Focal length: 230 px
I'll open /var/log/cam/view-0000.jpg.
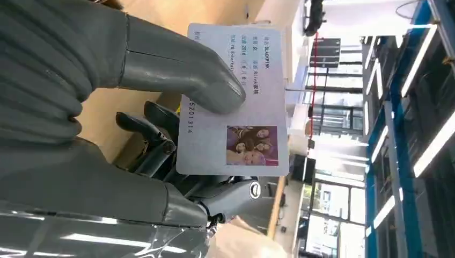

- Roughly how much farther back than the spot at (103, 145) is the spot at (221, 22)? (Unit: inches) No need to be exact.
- 12 inches
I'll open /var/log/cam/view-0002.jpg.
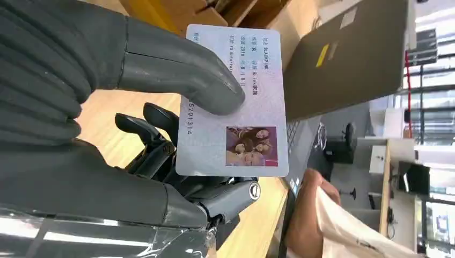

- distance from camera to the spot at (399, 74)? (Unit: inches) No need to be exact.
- 12 inches
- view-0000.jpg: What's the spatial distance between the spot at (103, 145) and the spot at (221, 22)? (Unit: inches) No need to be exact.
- 21 inches
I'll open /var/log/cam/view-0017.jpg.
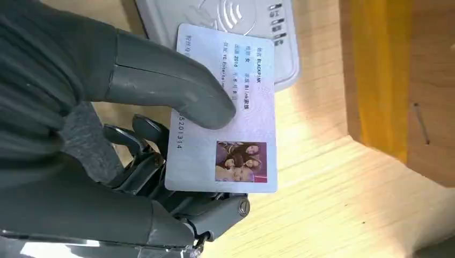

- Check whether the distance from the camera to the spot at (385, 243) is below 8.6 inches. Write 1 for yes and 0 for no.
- 0
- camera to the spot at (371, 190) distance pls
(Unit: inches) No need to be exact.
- 10 inches
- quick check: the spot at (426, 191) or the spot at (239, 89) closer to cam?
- the spot at (239, 89)
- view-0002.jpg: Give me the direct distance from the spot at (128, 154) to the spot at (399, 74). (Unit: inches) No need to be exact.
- 14 inches
